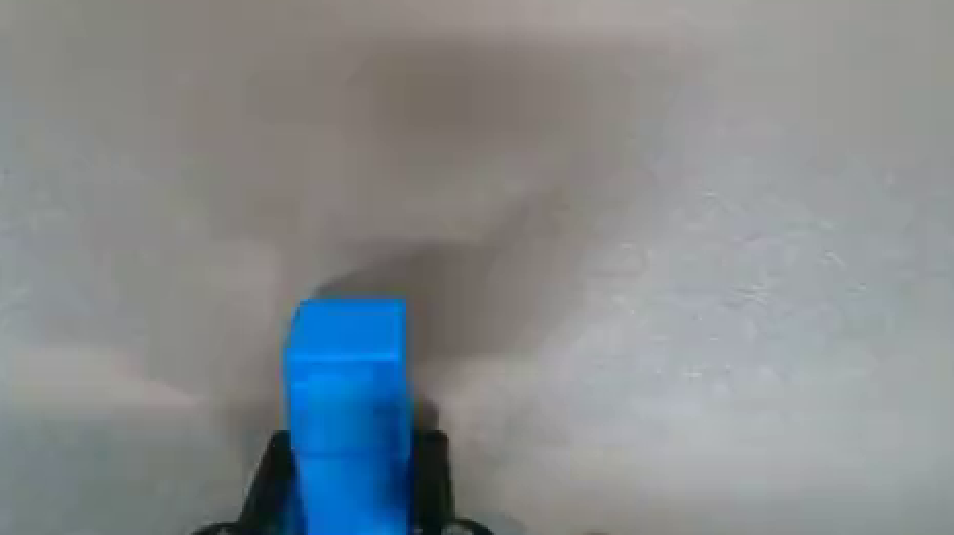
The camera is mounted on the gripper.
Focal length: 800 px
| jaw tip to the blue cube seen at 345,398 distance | 1.3 inches |
